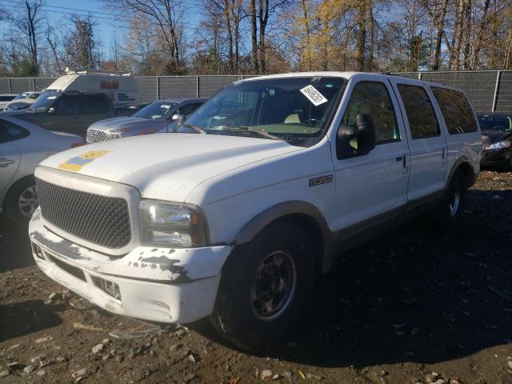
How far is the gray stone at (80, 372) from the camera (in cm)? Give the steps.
Opposite edges: (71, 375), (87, 369)
Physical span ≈ 10.6 cm
Span in the image = sqrt((87 - 71)^2 + (375 - 369)^2) = 17 px
Focal length ≈ 430 px
Depth = focal length * physical span / span in the image = 430 * 10.6 / 17 = 268.1 cm
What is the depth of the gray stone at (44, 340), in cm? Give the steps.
Opposite edges: (35, 342), (52, 337)
Physical span ≈ 13.2 cm
Span in the image = sqrt((52 - 35)^2 + (342 - 337)^2) = 18 px
Depth = focal length * physical span / span in the image = 430 * 13.2 / 18 = 315.3 cm
